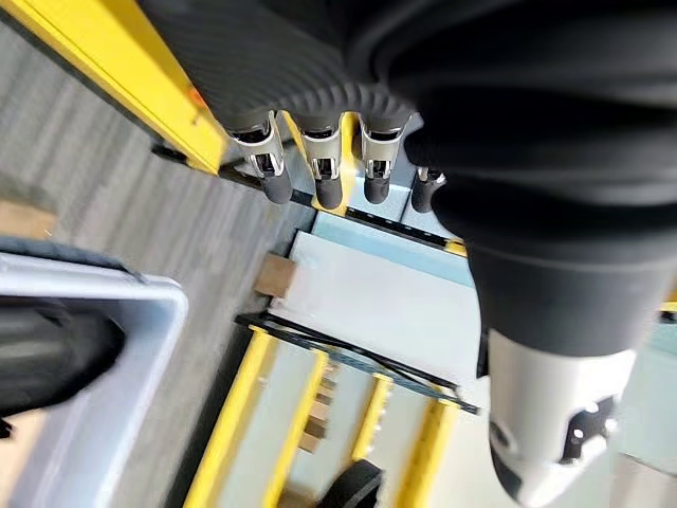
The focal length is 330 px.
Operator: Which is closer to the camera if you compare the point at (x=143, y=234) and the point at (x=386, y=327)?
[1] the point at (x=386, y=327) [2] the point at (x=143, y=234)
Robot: 2
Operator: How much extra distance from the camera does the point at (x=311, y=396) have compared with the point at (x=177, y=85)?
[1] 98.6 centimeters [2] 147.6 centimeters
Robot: 1
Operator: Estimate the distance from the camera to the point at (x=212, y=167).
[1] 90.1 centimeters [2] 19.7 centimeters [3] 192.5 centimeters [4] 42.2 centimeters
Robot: 1
